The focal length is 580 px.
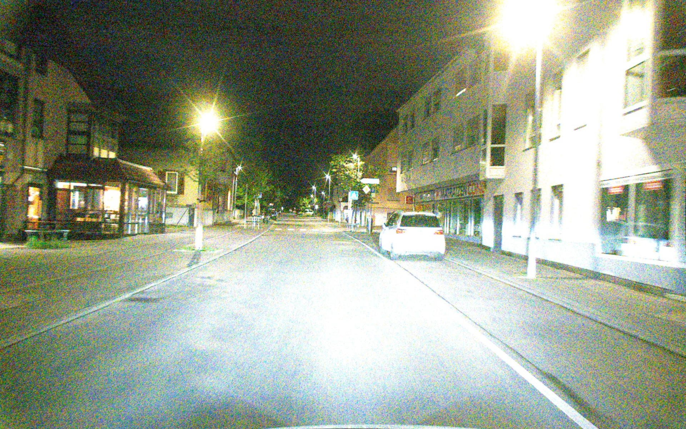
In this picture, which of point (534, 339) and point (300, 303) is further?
point (300, 303)

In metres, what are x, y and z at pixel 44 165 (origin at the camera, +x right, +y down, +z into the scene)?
(-13.80, -1.97, 26.14)

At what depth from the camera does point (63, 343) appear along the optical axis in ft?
22.2

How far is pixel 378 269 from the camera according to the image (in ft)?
52.1

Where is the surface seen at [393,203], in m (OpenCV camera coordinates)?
(4.77, -0.81, 61.69)

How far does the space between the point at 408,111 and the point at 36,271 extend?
110 feet

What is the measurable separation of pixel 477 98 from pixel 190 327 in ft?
74.6

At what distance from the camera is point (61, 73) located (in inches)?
1068

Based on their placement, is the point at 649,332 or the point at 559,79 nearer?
the point at 649,332

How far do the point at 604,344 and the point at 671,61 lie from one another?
676cm

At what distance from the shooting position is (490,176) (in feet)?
75.0

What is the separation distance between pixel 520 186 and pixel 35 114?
20.8 m

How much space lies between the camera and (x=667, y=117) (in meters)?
10.3

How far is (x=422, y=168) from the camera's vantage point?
125 ft

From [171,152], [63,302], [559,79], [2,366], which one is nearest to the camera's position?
[2,366]

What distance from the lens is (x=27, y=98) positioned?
21.6 m

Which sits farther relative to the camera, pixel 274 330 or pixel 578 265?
pixel 578 265

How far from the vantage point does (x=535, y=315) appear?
354 inches

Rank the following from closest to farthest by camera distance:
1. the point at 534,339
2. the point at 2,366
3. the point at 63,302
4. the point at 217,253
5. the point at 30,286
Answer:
1. the point at 2,366
2. the point at 534,339
3. the point at 63,302
4. the point at 30,286
5. the point at 217,253

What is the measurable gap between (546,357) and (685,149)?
626 cm

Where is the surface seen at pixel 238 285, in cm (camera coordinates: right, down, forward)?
(-231, 149, 1213)

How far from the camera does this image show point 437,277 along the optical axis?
45.9 feet

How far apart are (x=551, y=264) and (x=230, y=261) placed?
975cm
